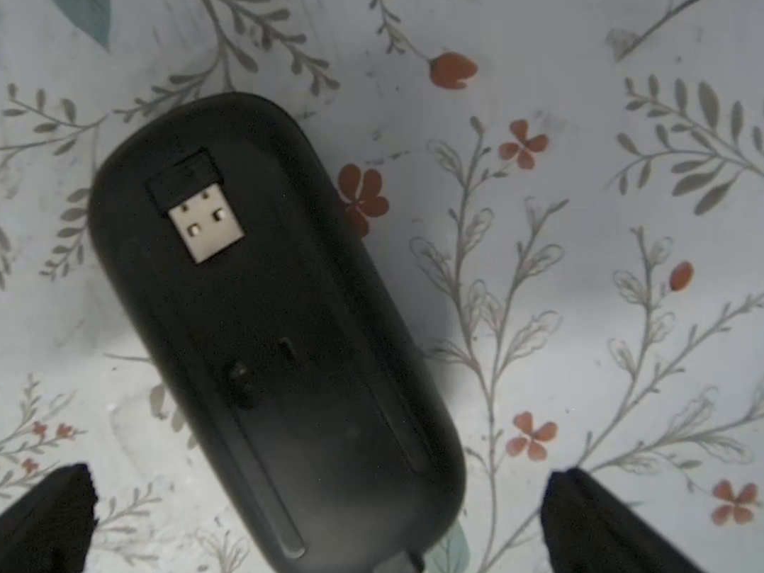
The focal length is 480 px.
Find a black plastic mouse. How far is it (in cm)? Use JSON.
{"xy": [242, 272], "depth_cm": 10.7}
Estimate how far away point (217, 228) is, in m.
0.105
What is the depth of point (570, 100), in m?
0.126
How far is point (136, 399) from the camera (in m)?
0.131
